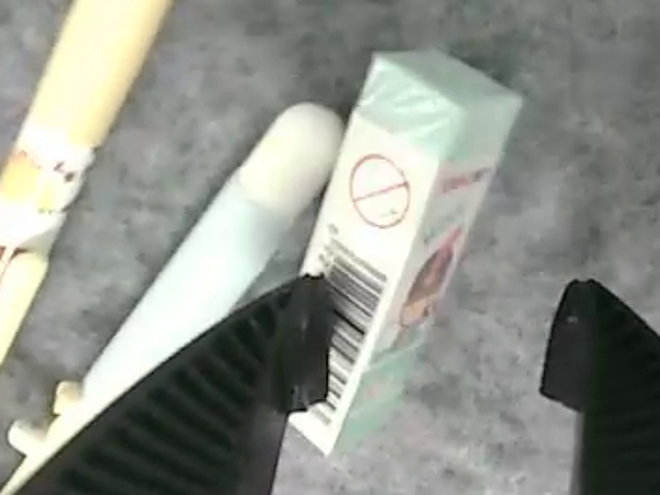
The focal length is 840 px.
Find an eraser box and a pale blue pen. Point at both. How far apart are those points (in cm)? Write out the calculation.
Eraser box: pixel (407, 225), depth ≈ 10.8 cm
Pale blue pen: pixel (220, 261), depth ≈ 12.5 cm
Gap across the image ≈ 2.8 cm
Depth gap = 12.5 - 10.8 = 1.7 cm
Total distance = sqrt(gap across the image^2 + depth gap^2) = sqrt(2.8^2 + 1.7^2) = 3.3 cm
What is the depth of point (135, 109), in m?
0.126
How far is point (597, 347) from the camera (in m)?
0.108
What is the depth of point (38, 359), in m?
0.143
